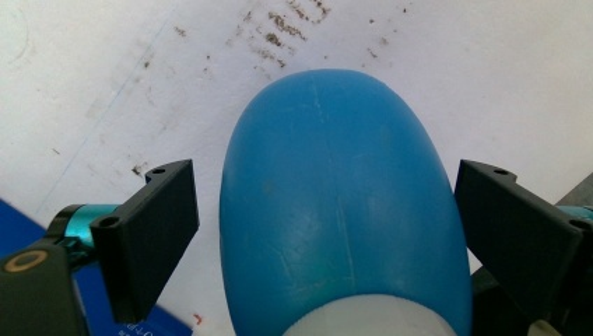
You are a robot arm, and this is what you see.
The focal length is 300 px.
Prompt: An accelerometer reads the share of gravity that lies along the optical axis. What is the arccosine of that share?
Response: 16°

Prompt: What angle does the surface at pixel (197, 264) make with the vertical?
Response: 90°

